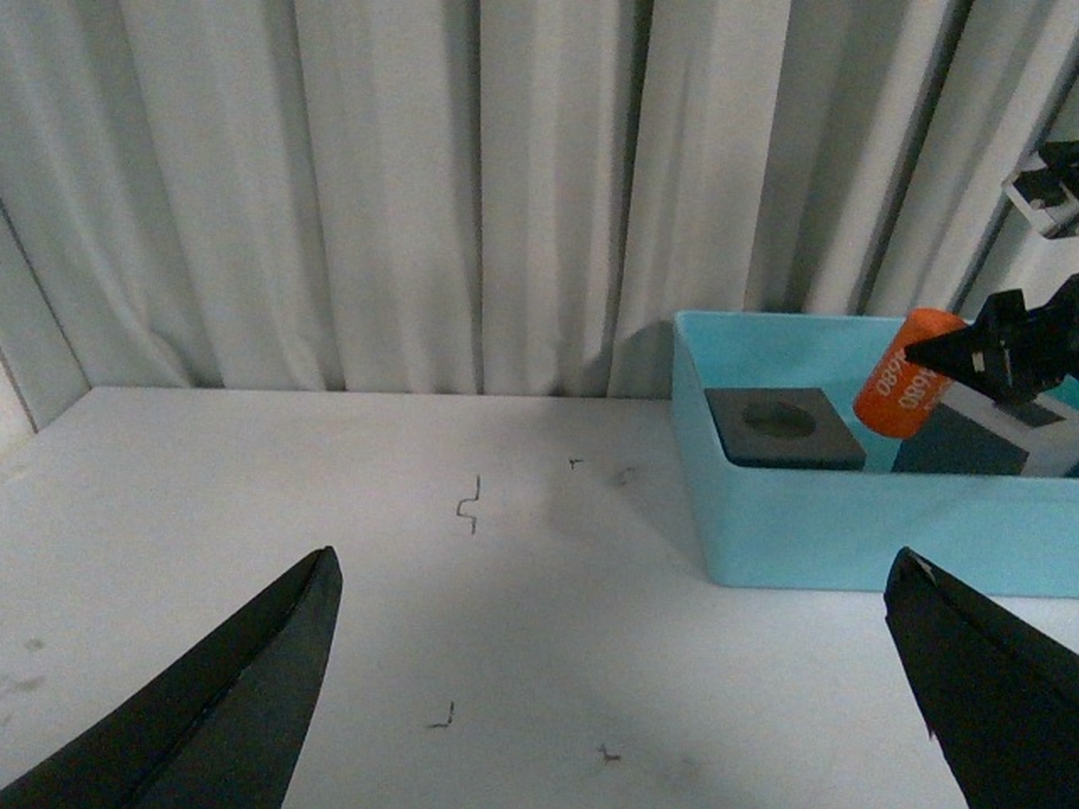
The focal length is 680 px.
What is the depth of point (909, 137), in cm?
52.7
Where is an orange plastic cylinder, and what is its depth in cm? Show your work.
Position in the image: (901, 395)
Endpoints: (884, 353), (945, 392)
Span in pixels = √((945 − 884)² + (392 − 353)²) = 72 px
True span ≈ 4.5 cm
Depth = focal length × true span / span in pixels = 680 × 4.5 / 72 = 42.5 cm
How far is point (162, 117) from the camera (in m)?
0.500
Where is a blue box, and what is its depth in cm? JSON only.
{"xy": [998, 546], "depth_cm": 40.9}
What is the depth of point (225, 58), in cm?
47.9
